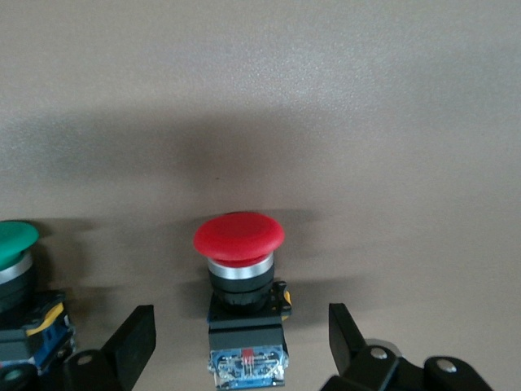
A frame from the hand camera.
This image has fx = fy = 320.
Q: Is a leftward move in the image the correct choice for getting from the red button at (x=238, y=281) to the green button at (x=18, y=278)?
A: yes
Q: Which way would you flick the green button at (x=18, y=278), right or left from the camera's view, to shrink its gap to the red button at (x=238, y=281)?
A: right
